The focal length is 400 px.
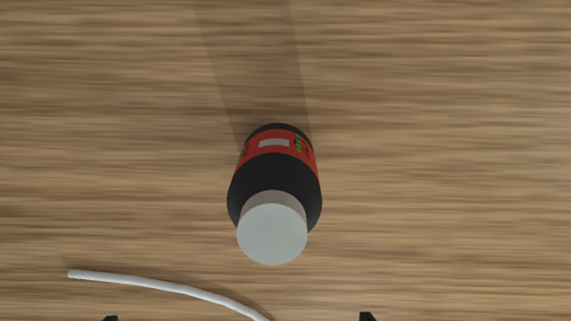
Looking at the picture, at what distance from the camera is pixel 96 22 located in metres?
0.228

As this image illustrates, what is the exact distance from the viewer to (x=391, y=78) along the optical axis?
0.238 meters

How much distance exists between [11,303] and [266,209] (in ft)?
0.843

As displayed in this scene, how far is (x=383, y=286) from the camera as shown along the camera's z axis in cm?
29.1

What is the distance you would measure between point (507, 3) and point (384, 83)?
79 mm

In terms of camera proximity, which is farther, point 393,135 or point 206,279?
point 206,279

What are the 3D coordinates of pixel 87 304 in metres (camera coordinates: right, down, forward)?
(-0.149, 0.109, 0.298)

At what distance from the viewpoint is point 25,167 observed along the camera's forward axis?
26.0 cm

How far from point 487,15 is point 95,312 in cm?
33.5

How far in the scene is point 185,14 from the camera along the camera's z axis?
22.6 centimetres

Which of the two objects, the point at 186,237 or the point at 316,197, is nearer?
the point at 316,197

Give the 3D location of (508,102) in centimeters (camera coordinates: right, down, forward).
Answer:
(13.6, -3.6, 24.2)

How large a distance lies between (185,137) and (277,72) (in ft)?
0.237

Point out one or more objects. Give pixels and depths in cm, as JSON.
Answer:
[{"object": "bottle", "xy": [275, 193], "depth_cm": 17.0}]

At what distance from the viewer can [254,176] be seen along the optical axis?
181 millimetres

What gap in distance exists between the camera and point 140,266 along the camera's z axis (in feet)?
0.938

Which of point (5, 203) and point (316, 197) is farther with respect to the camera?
point (5, 203)

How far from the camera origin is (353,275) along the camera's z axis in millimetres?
287
